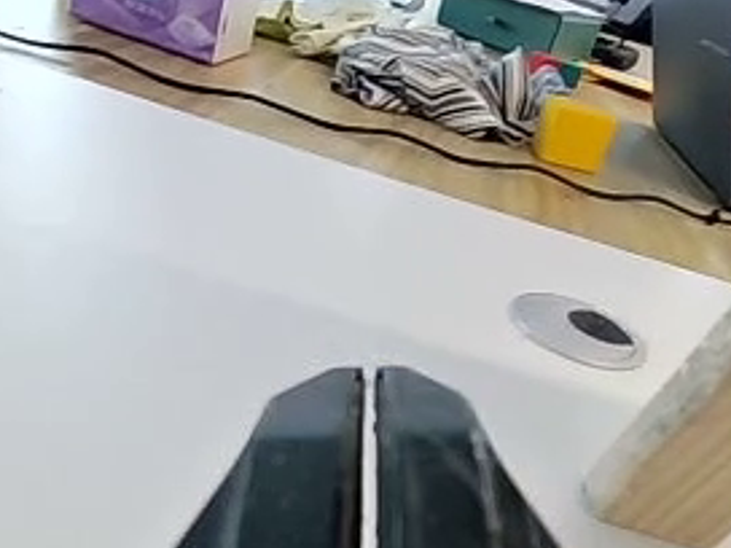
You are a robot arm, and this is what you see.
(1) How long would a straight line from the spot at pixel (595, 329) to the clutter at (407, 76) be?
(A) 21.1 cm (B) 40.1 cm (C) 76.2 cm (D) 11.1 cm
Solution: (B) 40.1 cm
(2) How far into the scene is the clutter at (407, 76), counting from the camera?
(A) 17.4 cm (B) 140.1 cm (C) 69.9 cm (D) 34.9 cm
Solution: (C) 69.9 cm
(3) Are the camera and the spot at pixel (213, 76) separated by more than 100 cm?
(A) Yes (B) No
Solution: (B) No
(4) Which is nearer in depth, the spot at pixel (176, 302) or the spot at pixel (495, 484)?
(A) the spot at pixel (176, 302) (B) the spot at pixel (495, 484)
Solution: (B) the spot at pixel (495, 484)
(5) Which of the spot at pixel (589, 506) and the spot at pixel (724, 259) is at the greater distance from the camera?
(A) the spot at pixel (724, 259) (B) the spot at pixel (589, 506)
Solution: (A) the spot at pixel (724, 259)
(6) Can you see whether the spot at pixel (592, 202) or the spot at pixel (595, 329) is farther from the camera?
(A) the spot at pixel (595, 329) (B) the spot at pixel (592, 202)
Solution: (B) the spot at pixel (592, 202)
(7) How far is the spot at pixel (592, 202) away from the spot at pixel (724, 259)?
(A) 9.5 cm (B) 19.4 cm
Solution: (A) 9.5 cm
